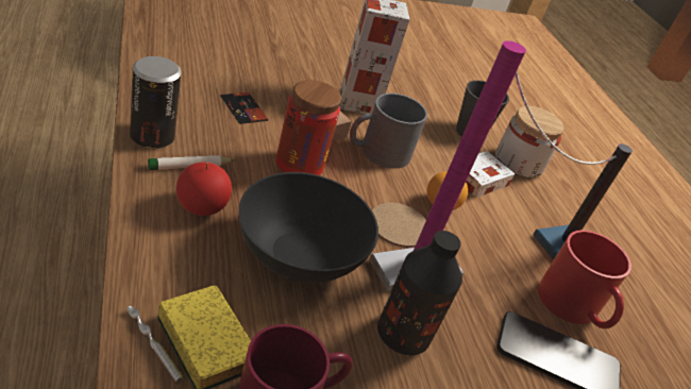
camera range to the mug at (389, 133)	40.5 inches
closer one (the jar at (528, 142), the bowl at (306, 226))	The bowl
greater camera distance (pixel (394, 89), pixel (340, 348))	Pixel (394, 89)
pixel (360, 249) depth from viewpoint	33.7 inches
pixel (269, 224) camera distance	34.7 inches
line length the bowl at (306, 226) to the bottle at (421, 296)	9.3 inches
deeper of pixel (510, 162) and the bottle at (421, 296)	Pixel (510, 162)
